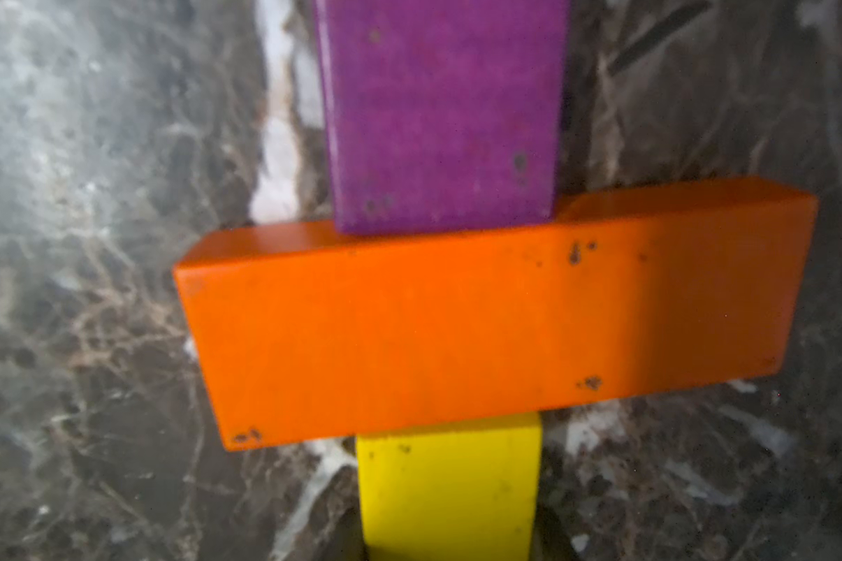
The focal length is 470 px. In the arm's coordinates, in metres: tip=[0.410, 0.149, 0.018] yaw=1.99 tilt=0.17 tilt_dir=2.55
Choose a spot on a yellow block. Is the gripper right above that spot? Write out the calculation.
Yellow block: pixel (447, 498)
Going straight down, the gripper lands at: (443, 530)
Offset right in the image ≈ 0.000 m
Offset up in the image ≈ 0.019 m
Image right, in the arm's axes = (cos(yaw), sin(yaw)) = (cos(1.99), sin(1.99)) = (-0.407, 0.913)
Image up, in the arm's axes = (-sin(yaw), cos(yaw)) = (-0.913, -0.407)
Move = offset right * image right + offset up * image up = 0.000 * (-0.407, 0.913) + 0.019 * (-0.913, -0.407) = (-0.017, -0.008) m
Target = tip + move = (0.410, 0.149) + (-0.017, -0.008) = (0.393, 0.141) m
Distance to move = sqrt((-0.017)^2 + (-0.008)^2) = 0.019 m
Lined up (within 0.02 m)? 0.019 < 0.02, so yes
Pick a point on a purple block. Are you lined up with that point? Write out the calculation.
Purple block: pixel (439, 35)
Going straight down, the gripper lands at: (443, 530)
Offset right in the image ≈ -0.002 m
Offset up in the image ≈ 0.084 m
Image right, in the arm's axes = (cos(yaw), sin(yaw)) = (cos(1.99), sin(1.99)) = (-0.407, 0.913)
Image up, in the arm's axes = (-sin(yaw), cos(yaw)) = (-0.913, -0.407)
Move = offset right * image right + offset up * image up = -0.002 * (-0.407, 0.913) + 0.084 * (-0.913, -0.407) = (-0.076, -0.036) m
Target = tip + move = (0.410, 0.149) + (-0.076, -0.036) = (0.334, 0.113) m
Distance to move = sqrt((-0.076)^2 + (-0.036)^2) = 0.084 m
Lined up (within 0.02 m)? 0.084 >= 0.02, so no
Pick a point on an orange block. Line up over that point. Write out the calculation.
Orange block: pixel (494, 309)
Going straight down, the gripper lands at: (443, 530)
Offset right in the image ≈ 0.005 m
Offset up in the image ≈ 0.051 m
Image right, in the arm's axes = (cos(yaw), sin(yaw)) = (cos(1.99), sin(1.99)) = (-0.407, 0.913)
Image up, in the arm's axes = (-sin(yaw), cos(yaw)) = (-0.913, -0.407)
Move = offset right * image right + offset up * image up = 0.005 * (-0.407, 0.913) + 0.051 * (-0.913, -0.407) = (-0.049, -0.016) m
Target = tip + move = (0.410, 0.149) + (-0.049, -0.016) = (0.361, 0.133) m
Distance to move = sqrt((-0.049)^2 + (-0.016)^2) = 0.052 m
Lined up before the move (within 0.02 m)? 0.052 >= 0.02, so no
